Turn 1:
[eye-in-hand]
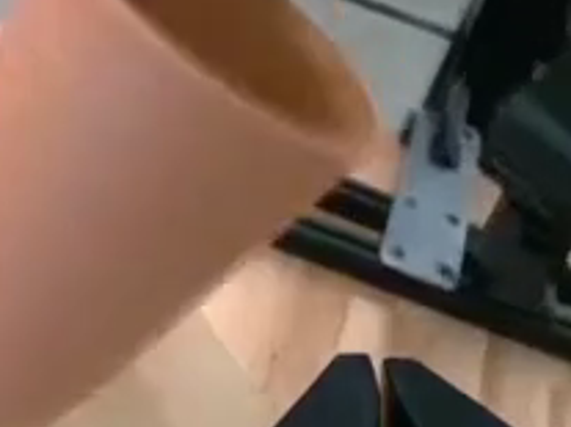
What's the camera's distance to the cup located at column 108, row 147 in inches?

Depth: 6.8 in.

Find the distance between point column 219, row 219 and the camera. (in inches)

I'd estimate 7.2 in.

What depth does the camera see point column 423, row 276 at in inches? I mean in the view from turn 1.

21.9 in from the camera.

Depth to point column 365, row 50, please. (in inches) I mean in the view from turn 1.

The depth is 95.0 in.

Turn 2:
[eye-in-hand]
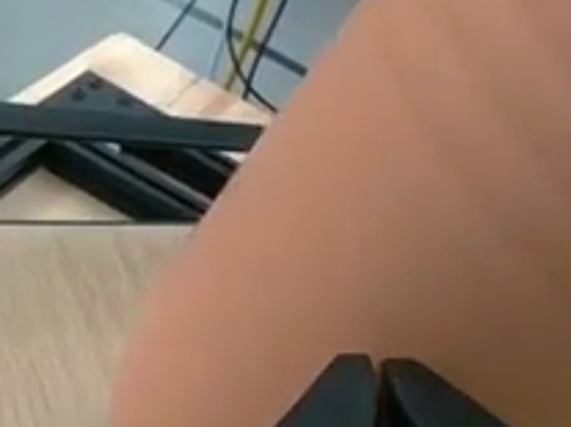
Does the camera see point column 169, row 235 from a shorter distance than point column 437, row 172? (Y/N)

N

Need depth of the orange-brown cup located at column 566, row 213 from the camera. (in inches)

About 3.8 in.

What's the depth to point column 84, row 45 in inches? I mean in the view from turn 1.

Roughly 6.5 in from the viewpoint.

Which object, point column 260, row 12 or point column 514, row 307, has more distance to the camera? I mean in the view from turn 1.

It's point column 514, row 307.

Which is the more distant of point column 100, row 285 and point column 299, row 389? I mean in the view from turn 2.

The farther one is point column 100, row 285.

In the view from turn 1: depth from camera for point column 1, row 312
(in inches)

About 8.4 in from the camera.

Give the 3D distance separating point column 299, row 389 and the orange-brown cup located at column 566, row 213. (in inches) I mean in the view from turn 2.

approx 2.0 in

